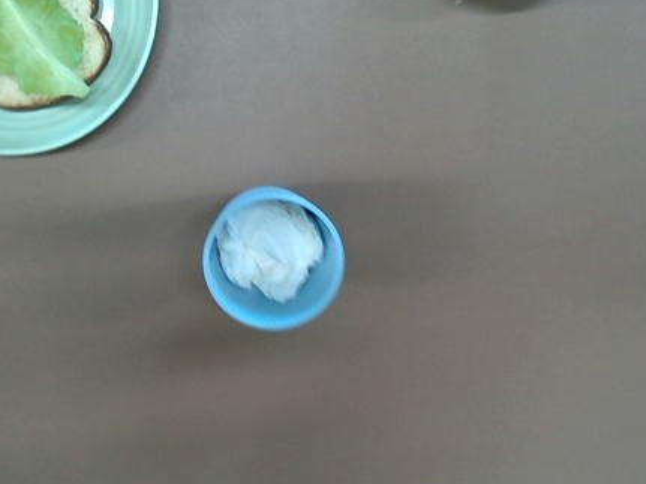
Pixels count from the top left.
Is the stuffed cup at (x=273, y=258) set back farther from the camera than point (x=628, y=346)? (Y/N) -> N
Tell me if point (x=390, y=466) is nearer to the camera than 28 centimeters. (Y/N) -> N
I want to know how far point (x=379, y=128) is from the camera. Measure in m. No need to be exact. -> 0.42 meters
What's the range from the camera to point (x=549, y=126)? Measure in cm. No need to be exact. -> 44 centimeters
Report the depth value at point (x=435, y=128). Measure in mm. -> 427 millimeters
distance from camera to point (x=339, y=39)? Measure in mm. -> 403 millimeters
